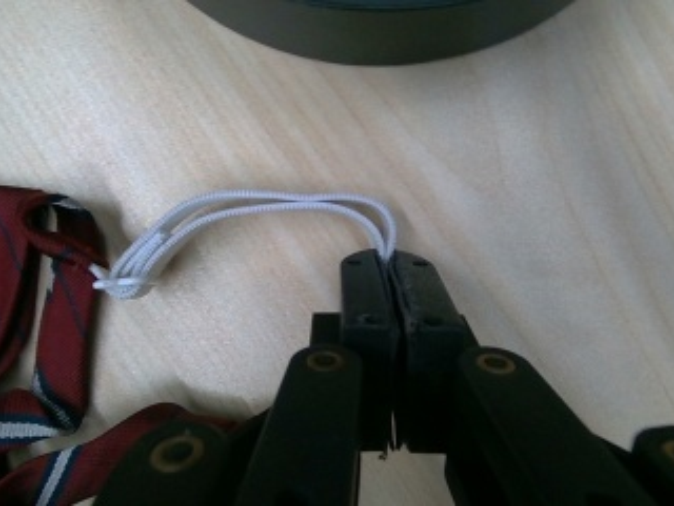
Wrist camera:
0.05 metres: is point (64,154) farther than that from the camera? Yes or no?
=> Yes.
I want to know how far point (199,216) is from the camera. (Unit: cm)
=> Approximately 11.1 centimetres.
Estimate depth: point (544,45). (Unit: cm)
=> Approximately 10.9 centimetres.
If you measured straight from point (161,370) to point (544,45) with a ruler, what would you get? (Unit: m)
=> Approximately 0.123 metres.
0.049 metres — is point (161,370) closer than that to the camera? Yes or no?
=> No.
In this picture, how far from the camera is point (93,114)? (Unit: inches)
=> Approximately 4.3 inches.
